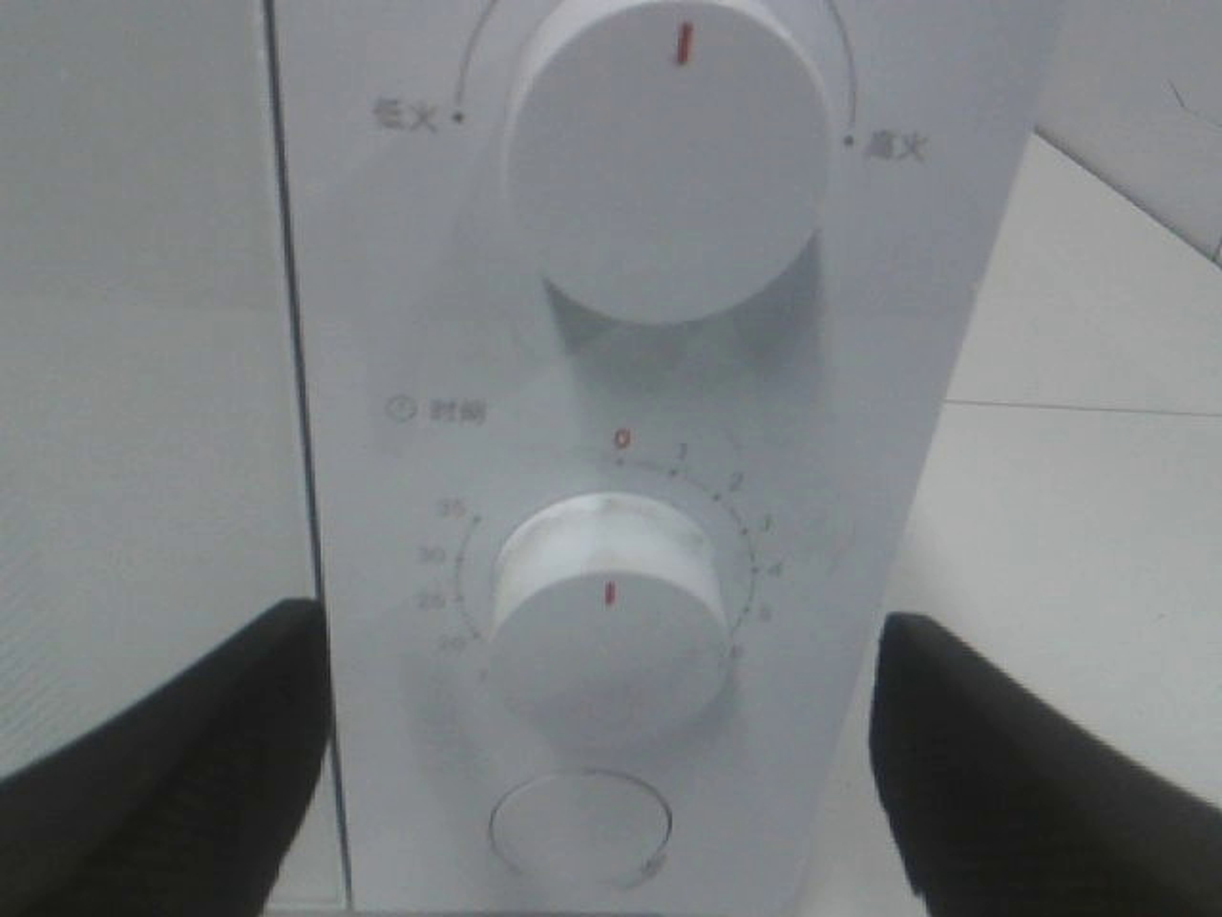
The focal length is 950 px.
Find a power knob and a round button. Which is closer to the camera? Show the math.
Power knob: pixel (669, 153), depth ~ 9.6 cm
Round button: pixel (577, 826), depth ~ 17.0 cm
Compare the depths: 9.6 < 17.0
Answer: power knob
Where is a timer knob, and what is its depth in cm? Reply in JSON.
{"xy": [608, 640], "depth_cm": 13.2}
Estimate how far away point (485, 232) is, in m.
0.114
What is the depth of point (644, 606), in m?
0.129
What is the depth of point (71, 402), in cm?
12.3
